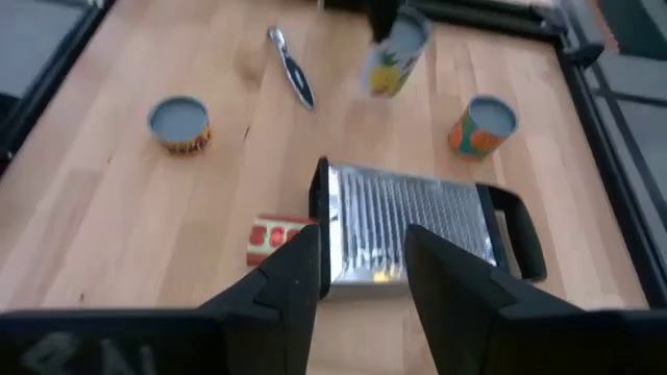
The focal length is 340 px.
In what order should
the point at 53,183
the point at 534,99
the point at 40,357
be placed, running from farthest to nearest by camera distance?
the point at 534,99
the point at 53,183
the point at 40,357

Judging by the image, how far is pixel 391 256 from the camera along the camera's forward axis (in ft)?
0.967

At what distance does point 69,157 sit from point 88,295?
158 mm

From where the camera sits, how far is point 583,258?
15.68 inches

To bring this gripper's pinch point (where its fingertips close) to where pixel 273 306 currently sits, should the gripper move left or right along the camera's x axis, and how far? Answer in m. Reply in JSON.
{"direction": "left", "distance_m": 0.021}

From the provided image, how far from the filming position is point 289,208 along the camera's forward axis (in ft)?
1.228

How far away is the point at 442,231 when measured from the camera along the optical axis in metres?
0.321

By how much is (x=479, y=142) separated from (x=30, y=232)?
0.490 metres

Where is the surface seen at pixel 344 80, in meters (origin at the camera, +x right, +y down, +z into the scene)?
(0.016, -0.149, 0.480)

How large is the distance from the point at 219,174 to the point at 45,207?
0.171m

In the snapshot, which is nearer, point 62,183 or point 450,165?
point 62,183

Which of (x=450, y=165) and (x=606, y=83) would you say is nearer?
(x=450, y=165)

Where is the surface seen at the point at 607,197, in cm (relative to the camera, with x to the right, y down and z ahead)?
(36.6, 1.5, 44.8)

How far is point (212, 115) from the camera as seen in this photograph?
41.9cm

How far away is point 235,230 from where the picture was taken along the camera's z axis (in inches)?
13.93

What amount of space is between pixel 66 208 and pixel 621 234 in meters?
0.640

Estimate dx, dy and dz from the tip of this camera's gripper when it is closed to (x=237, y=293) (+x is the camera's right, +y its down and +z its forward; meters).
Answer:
(-0.028, 0.001, -0.047)

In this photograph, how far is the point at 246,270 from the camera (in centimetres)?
33.6

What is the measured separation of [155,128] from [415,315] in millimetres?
336

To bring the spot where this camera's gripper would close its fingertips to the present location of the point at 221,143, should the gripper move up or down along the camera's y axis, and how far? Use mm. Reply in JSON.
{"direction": "up", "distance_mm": 69}

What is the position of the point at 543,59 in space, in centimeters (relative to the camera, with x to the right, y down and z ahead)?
(35.7, -21.4, 56.9)

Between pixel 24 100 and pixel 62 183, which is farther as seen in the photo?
pixel 24 100

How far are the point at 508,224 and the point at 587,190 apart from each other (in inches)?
6.58

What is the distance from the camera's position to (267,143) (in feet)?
1.350

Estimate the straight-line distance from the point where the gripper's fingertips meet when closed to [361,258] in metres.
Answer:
0.182

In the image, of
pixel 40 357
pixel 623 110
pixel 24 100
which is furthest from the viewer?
pixel 623 110

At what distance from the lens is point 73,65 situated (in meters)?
0.434
